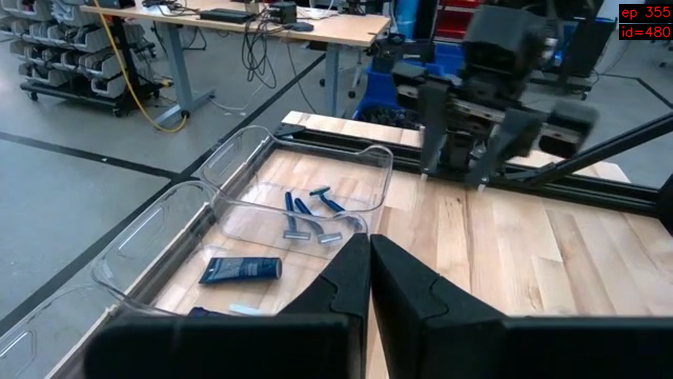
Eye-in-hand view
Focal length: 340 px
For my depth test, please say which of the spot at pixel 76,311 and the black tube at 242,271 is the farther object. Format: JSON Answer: {"value": "black tube at 242,271"}
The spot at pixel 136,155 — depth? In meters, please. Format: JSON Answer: {"value_m": 2.17}
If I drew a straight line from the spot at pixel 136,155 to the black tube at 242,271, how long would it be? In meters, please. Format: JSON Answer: {"value_m": 2.13}
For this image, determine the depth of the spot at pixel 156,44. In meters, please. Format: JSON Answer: {"value_m": 3.59}
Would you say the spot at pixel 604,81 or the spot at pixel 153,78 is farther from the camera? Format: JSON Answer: {"value": "spot at pixel 604,81"}
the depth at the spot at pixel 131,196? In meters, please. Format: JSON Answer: {"value_m": 1.85}
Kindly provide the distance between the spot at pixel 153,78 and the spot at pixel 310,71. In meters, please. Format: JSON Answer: {"value_m": 1.49}
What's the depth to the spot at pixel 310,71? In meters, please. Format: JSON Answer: {"value_m": 3.57}
